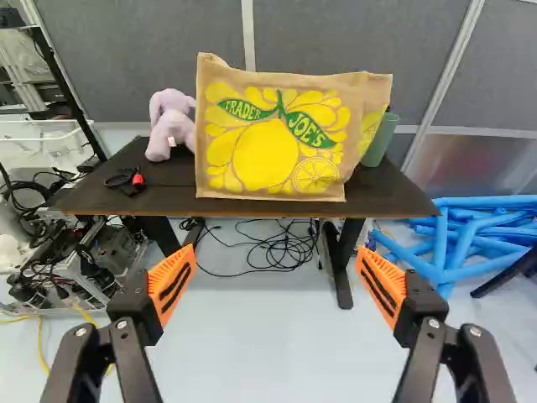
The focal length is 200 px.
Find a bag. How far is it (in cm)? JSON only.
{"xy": [268, 148], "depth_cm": 53.5}
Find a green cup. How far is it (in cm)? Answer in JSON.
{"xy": [382, 139], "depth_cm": 66.5}
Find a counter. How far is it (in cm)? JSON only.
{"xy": [387, 196], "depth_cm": 61.4}
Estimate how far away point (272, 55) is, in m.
0.844
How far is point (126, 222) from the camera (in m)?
1.002
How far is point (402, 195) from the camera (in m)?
0.620
